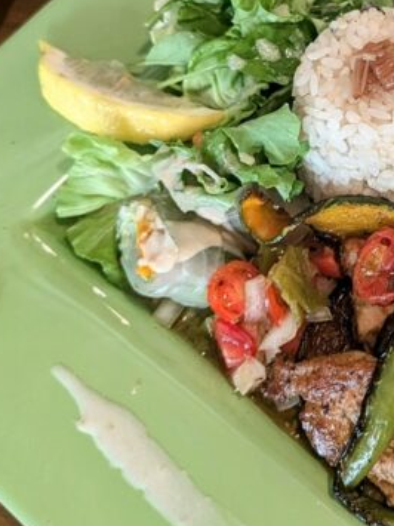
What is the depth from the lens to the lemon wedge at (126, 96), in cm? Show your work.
Edges: (37, 63), (224, 121)
Actual size parallel to the image plane ≈ 7.3 cm
Size in the image = √((224 − 37)² + (121 − 63)²) = 196 px
Focal length ≈ 1580 px
Depth = focal length × actual size / size in the image = 1580 × 7.3 / 196 = 58.8 cm
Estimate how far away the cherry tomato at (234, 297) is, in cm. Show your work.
Edges: (244, 260), (225, 321)
Actual size parallel to the image plane ≈ 2.3 cm
Size in the image = √((244 − 225)² + (321 − 260)²) = 64 px
Depth = focal length × actual size / size in the image = 1580 × 2.3 / 64 = 56.8 cm
